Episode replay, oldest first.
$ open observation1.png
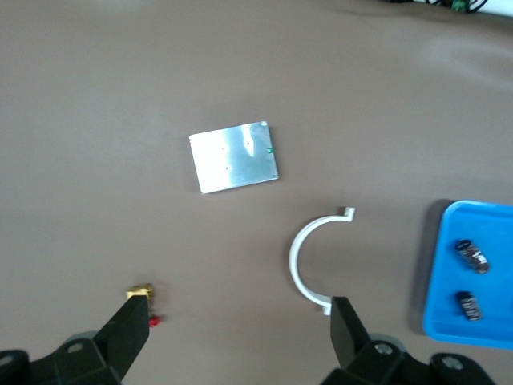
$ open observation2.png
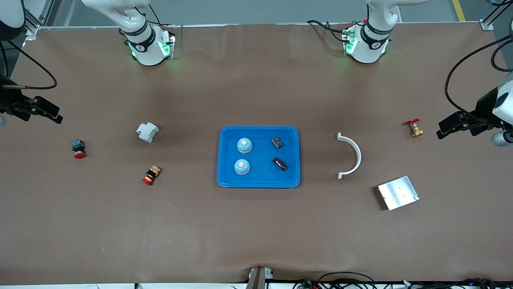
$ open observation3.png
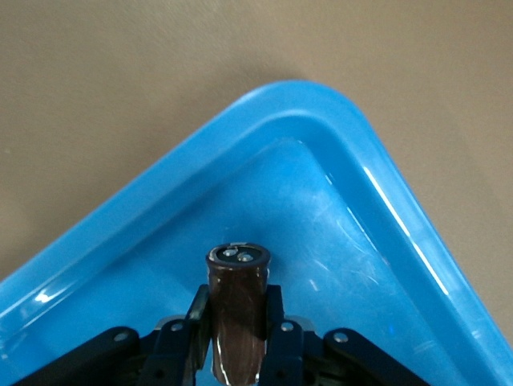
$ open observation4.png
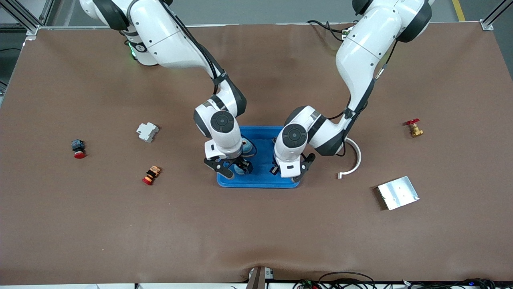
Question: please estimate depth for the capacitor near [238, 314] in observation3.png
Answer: The capacitor near [238, 314] in observation3.png is at a depth of 138 millimetres.

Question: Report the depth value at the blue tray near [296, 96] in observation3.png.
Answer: The range from the camera to the blue tray near [296, 96] in observation3.png is 120 millimetres.

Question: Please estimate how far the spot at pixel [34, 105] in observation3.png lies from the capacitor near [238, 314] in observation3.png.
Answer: Straight-line distance, the spot at pixel [34, 105] in observation3.png to the capacitor near [238, 314] in observation3.png: 143 millimetres.

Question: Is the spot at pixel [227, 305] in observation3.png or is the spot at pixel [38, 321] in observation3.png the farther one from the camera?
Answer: Ranking the spot at pixel [227, 305] in observation3.png and the spot at pixel [38, 321] in observation3.png by depth, the farther comes out as the spot at pixel [38, 321] in observation3.png.

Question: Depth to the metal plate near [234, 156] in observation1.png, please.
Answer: Measured from the camera, the metal plate near [234, 156] in observation1.png is 518 millimetres away.

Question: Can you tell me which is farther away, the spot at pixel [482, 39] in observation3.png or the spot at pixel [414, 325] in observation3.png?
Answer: Comparing how far the spot at pixel [482, 39] in observation3.png and the spot at pixel [414, 325] in observation3.png are from the camera, the farther is the spot at pixel [414, 325] in observation3.png.

